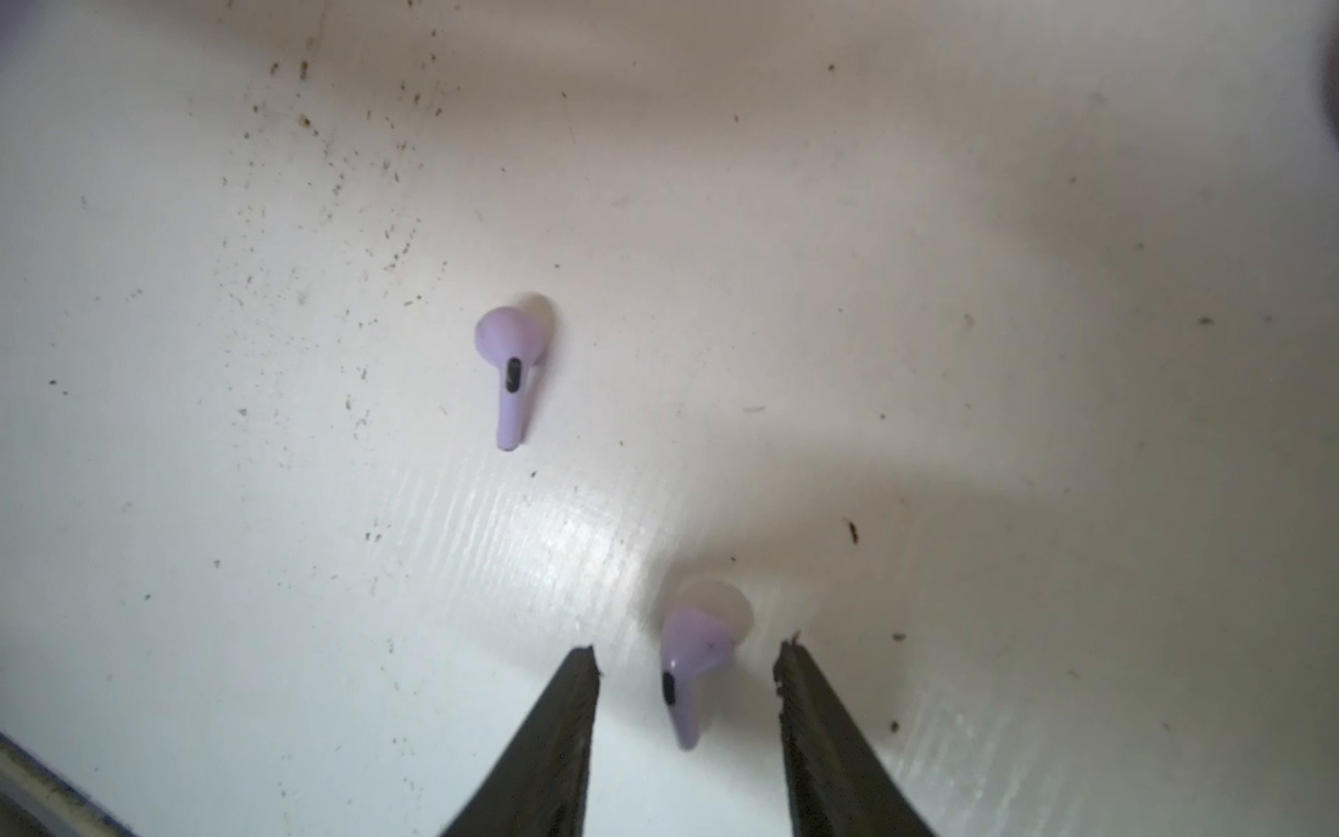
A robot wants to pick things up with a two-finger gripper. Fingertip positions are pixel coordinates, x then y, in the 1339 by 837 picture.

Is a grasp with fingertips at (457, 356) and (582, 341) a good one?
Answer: Yes

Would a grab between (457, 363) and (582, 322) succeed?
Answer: Yes

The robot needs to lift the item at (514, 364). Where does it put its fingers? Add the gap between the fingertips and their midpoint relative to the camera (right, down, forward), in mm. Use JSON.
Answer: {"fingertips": [[439, 422], [593, 301]], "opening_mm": 51, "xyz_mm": [-43, -10, 117]}

